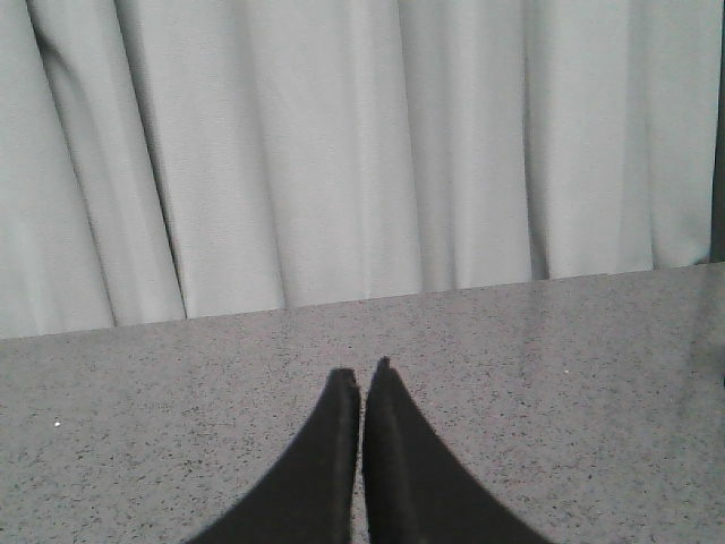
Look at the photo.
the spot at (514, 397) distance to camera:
43.4 cm
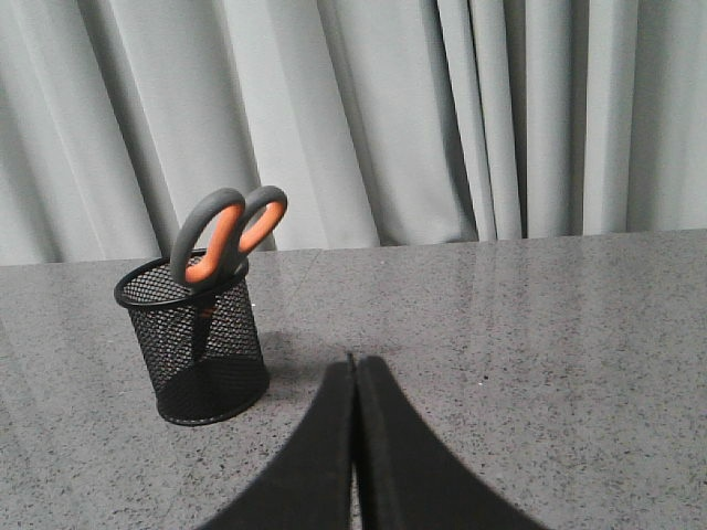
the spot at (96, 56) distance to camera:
63.1 cm
